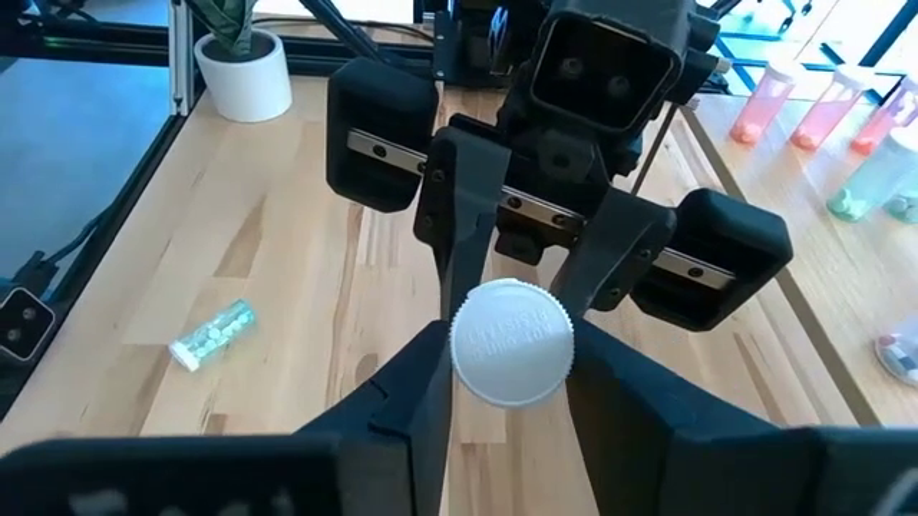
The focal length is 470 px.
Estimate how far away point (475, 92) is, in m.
0.650
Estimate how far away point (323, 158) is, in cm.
53.4
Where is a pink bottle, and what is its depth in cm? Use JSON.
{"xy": [852, 78], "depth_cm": 33.4}
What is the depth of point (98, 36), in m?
0.630
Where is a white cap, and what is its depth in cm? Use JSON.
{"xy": [511, 331], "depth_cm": 9.6}
